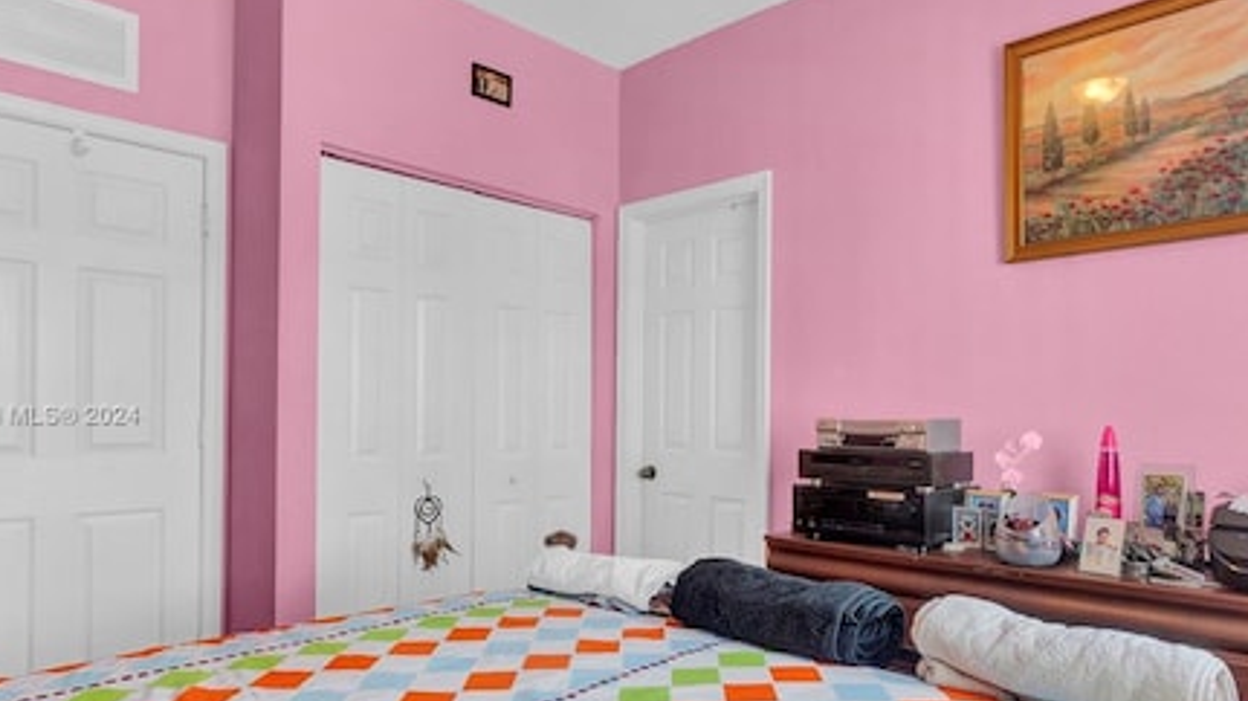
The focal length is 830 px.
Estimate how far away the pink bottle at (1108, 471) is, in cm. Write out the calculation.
Opposite edges: (1108, 425), (1108, 517)
Physical span ≈ 23.5 cm
Span in pixels = 517 − 425 = 92 px
Depth = focal length × physical span ÷ span in pixels = 830 × 23.5 ÷ 92 = 212.0 cm
